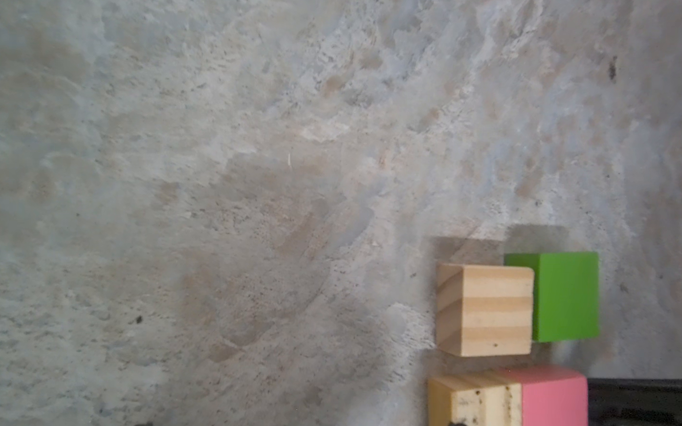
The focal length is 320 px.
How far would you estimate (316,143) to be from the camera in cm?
11.7

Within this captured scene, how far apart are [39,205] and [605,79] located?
0.228 m

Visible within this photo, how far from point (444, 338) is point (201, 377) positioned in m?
0.086

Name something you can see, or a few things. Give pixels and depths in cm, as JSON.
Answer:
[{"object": "green cube", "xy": [567, 297], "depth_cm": 12.9}, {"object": "pink cube", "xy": [554, 412], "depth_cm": 12.2}, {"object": "plain tan cube", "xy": [484, 309], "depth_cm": 11.6}, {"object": "speckled tan cube", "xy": [476, 409], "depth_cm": 11.1}]

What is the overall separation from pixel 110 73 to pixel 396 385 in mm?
137

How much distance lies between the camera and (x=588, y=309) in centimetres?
13.3

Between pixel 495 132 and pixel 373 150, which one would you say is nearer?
pixel 373 150

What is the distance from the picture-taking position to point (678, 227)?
7.07 inches

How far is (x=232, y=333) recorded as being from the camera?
0.098m

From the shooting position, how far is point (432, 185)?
13.2cm

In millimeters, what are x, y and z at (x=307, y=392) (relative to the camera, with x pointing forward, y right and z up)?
(105, -12, -59)

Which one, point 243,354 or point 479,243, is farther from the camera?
point 479,243

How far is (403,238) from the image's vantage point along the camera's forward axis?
12.5 centimetres

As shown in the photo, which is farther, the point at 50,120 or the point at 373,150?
the point at 373,150

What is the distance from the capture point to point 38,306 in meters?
0.080

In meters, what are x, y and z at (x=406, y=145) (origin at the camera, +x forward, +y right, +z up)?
(0.130, 0.023, 0.023)

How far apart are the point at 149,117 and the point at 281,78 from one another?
0.045 metres

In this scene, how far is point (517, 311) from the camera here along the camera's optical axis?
121 millimetres
